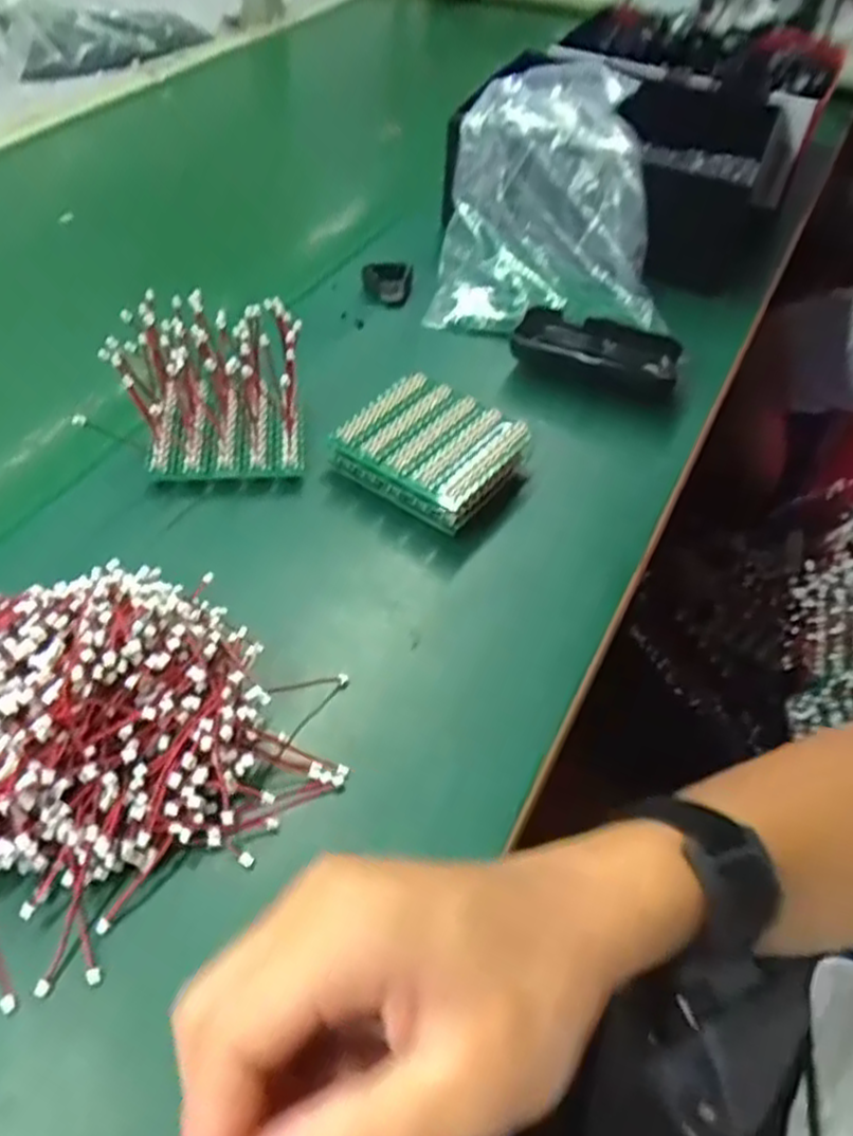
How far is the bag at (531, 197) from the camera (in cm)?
59.8
